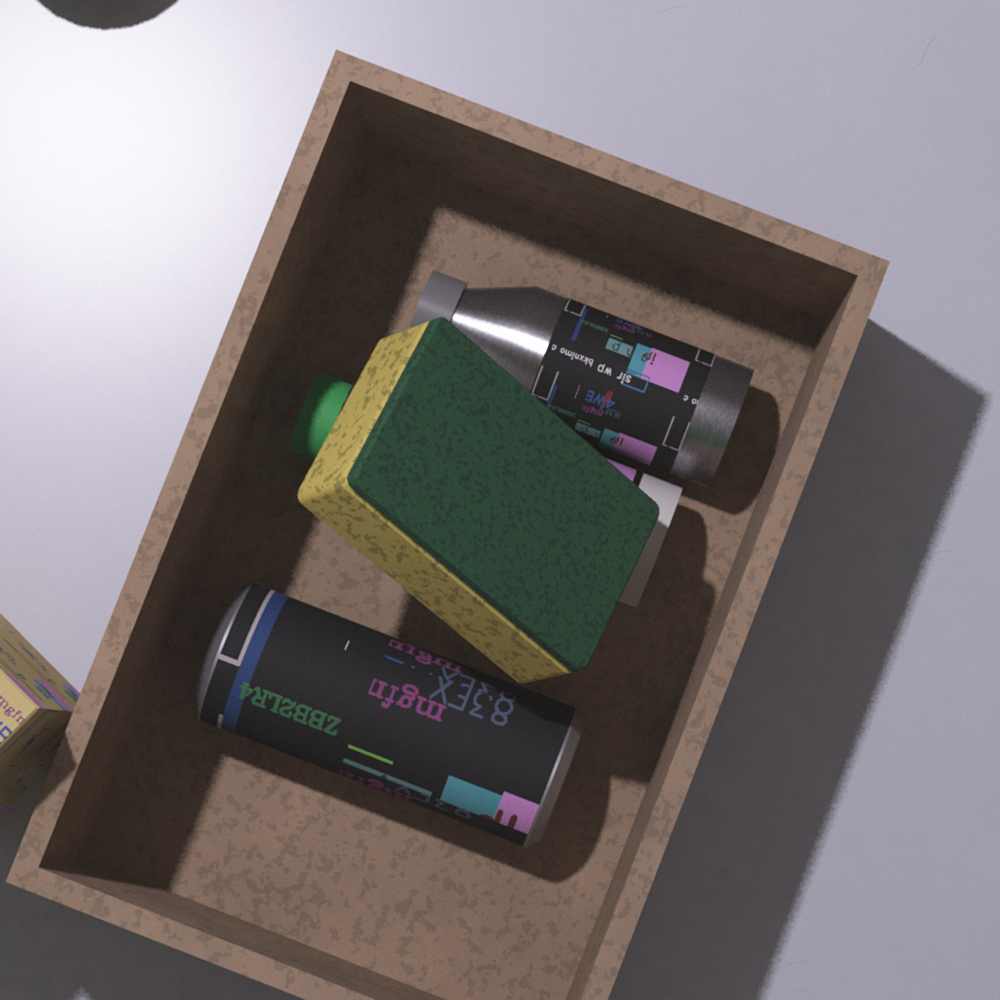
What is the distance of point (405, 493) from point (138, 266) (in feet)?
0.659

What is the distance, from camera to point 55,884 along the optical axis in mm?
1122

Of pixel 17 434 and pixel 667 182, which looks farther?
pixel 17 434

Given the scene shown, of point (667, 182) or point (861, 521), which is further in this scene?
point (861, 521)

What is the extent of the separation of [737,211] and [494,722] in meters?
0.201

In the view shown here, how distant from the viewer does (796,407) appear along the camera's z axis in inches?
47.91

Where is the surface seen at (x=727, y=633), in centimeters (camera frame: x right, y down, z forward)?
(7.6, 4.4, 112.7)

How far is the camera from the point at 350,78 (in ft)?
3.746

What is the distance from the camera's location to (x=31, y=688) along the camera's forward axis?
111.2cm

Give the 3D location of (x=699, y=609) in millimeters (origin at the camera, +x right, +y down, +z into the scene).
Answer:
(73, 40, 1245)

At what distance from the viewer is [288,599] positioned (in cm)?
121.1

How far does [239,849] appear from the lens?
1.239 metres

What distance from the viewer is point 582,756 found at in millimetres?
1241

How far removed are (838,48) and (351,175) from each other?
0.617 ft

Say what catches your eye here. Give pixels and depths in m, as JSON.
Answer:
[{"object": "sponge", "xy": [480, 502], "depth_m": 1.126}, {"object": "can", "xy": [387, 713], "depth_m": 1.189}]

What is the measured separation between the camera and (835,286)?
3.851 feet

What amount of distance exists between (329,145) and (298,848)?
263 millimetres
